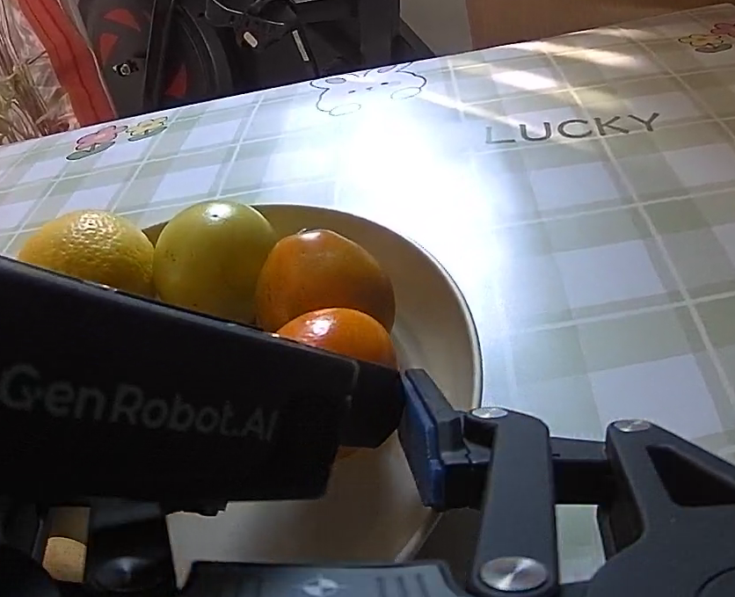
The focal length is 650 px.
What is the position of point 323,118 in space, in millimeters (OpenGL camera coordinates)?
(-25, 105, -373)

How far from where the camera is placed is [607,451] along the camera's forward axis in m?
0.09

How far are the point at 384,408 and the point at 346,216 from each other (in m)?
0.12

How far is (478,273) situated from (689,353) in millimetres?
83

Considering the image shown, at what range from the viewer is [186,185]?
34.2 cm

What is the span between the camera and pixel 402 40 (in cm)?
97.3

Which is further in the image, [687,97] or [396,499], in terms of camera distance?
[687,97]

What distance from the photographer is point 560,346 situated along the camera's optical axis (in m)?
0.20

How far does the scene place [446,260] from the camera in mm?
248

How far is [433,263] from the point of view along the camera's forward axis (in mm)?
201

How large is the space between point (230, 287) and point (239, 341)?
134 mm

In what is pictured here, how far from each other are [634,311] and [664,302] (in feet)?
0.04

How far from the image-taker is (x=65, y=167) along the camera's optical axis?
402 mm

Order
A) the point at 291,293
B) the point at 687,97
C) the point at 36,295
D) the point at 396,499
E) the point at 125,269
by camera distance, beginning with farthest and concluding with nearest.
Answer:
the point at 687,97 → the point at 125,269 → the point at 291,293 → the point at 396,499 → the point at 36,295

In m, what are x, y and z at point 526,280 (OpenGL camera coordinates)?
(0.056, 0.006, -0.229)

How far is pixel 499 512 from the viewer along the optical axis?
0.238 ft

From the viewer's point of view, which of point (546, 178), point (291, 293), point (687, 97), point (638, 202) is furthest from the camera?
point (687, 97)

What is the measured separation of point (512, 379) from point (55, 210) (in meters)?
0.29

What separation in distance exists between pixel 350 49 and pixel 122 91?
0.54 metres

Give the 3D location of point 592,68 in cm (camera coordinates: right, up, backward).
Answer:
(13.6, 13.3, -35.8)

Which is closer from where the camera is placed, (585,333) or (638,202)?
(585,333)

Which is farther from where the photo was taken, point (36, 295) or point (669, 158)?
point (669, 158)

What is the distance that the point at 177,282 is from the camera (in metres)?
0.21
